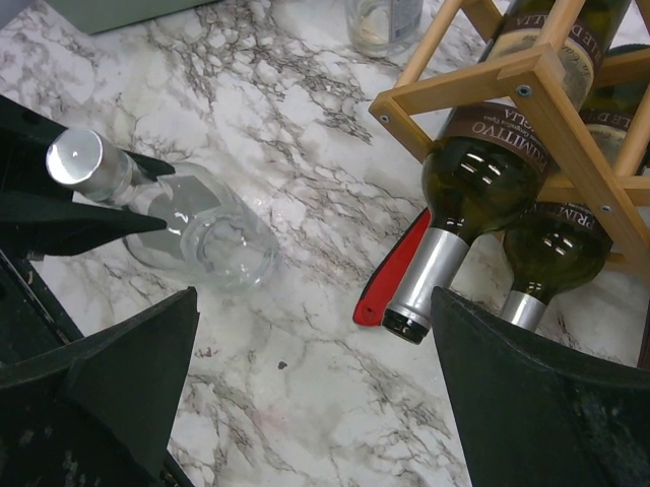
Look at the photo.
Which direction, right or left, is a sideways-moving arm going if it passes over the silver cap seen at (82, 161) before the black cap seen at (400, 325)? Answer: Right
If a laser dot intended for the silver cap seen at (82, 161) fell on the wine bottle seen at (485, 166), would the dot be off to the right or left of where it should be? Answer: Right
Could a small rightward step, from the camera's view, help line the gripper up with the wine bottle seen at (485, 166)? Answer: Yes
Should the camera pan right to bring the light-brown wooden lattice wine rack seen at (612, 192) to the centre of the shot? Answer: Yes
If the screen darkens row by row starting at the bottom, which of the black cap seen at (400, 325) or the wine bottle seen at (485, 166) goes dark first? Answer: The black cap
